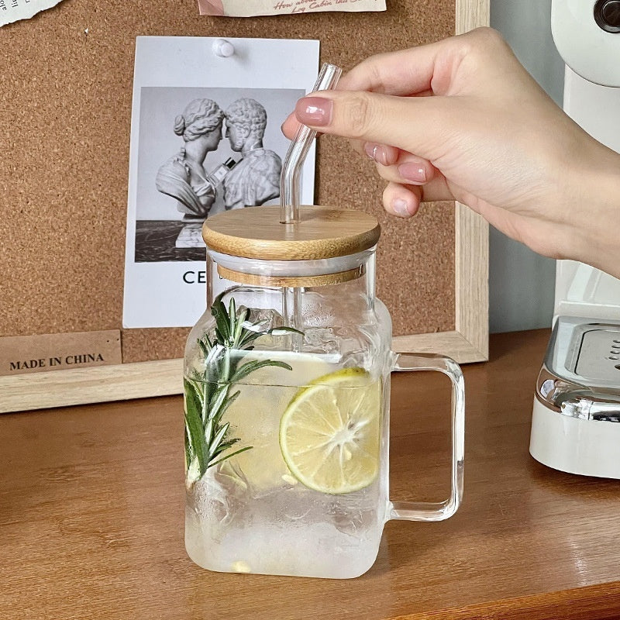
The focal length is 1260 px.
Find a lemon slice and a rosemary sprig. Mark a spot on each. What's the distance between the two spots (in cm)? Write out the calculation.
Lemon slice: pixel (334, 432), depth ≈ 52.9 cm
Rosemary sprig: pixel (219, 386), depth ≈ 52.7 cm
Difference across the image ≈ 5.2 cm
Depth difference = 52.9 − 52.7 = 0.2 cm
Straight-line distance = √(difference across the image² + depth difference²) = √(5.2² + 0.2²) = 5.2 cm
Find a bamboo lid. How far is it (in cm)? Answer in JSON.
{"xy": [291, 236], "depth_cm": 51.3}
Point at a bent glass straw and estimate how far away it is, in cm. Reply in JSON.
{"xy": [301, 153], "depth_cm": 56.0}
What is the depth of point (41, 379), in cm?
70.1
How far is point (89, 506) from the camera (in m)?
0.600
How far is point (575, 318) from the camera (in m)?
0.733
